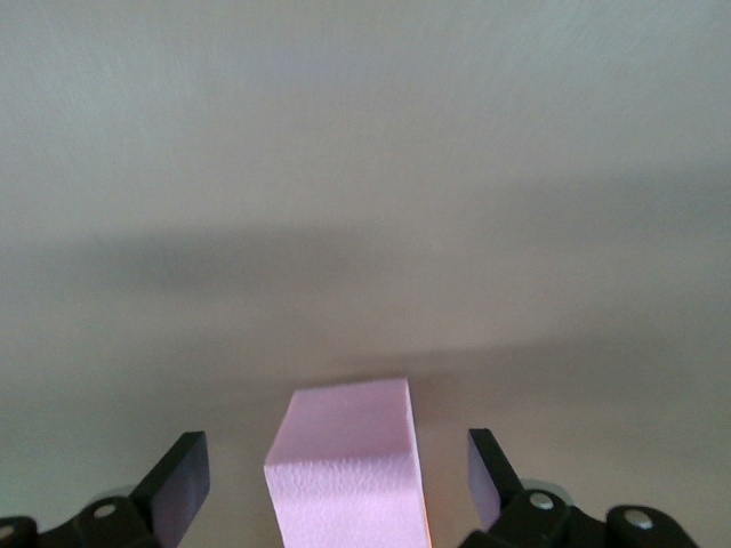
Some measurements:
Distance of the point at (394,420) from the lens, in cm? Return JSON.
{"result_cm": 18.8}
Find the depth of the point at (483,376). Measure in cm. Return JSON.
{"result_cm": 22.3}
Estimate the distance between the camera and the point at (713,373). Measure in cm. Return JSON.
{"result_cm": 21.6}
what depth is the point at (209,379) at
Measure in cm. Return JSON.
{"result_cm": 23.2}
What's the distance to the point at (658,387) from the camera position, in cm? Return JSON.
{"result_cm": 22.0}
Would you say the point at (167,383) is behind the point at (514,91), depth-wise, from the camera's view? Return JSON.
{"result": true}
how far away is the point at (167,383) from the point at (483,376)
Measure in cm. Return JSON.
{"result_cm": 16.6}
